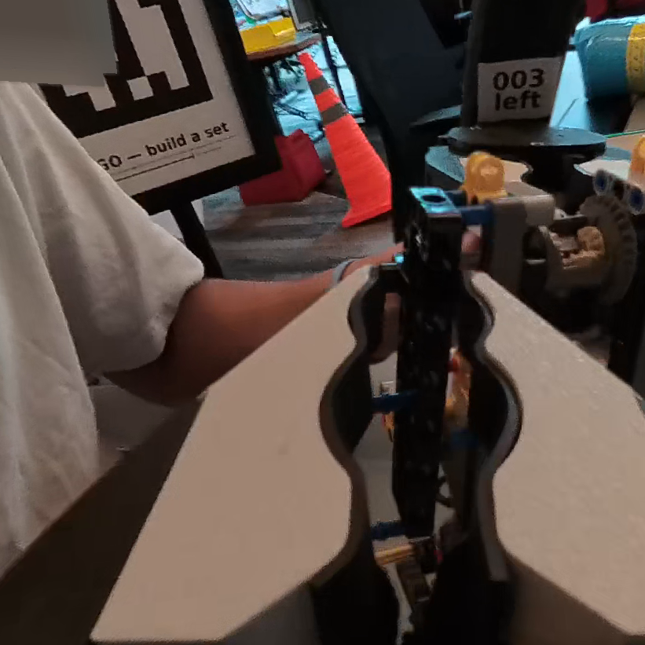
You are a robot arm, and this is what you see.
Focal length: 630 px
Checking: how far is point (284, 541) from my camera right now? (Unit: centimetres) 7.4
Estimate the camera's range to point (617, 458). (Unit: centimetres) 7.8
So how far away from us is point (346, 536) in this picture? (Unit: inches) 2.9
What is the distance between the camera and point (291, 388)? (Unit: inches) 3.9
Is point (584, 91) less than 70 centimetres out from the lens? No.
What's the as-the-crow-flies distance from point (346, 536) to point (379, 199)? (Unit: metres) 2.810
